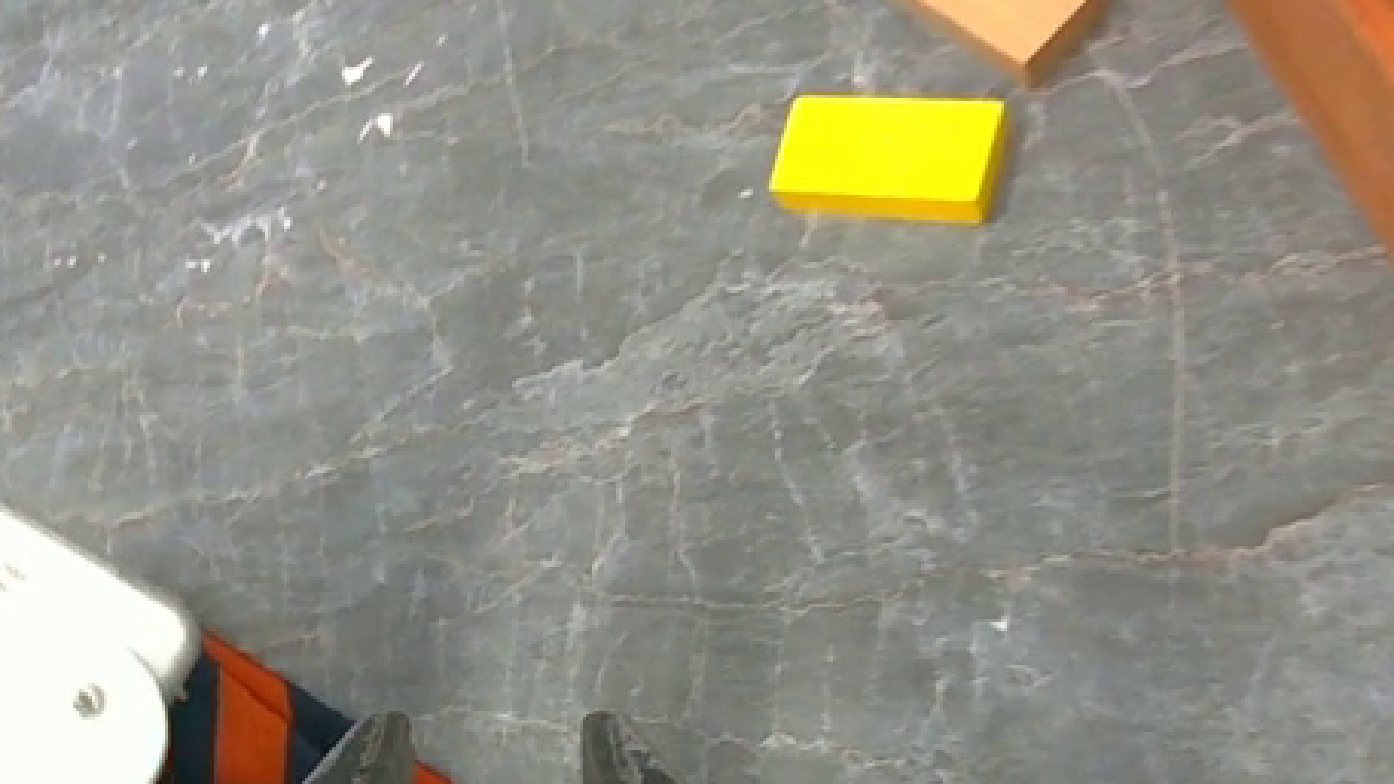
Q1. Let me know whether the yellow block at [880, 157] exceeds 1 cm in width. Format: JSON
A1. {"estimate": true}

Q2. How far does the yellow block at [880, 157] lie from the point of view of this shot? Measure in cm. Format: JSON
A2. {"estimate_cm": 31}

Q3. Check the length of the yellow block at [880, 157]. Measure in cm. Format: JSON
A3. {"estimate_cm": 5}

